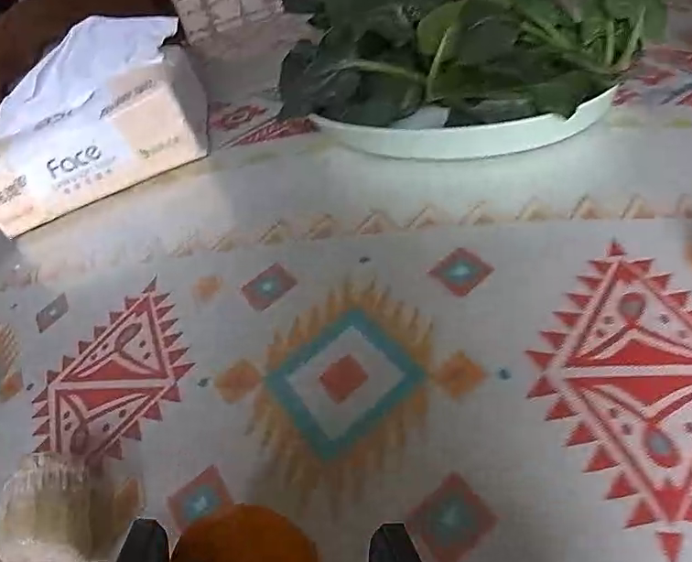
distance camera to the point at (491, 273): 19 centimetres
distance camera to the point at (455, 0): 24 centimetres
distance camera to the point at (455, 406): 15 centimetres
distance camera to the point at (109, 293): 24 centimetres
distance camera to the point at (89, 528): 13 centimetres
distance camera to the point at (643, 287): 17 centimetres
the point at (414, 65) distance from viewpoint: 24 centimetres
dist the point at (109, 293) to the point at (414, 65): 17 centimetres
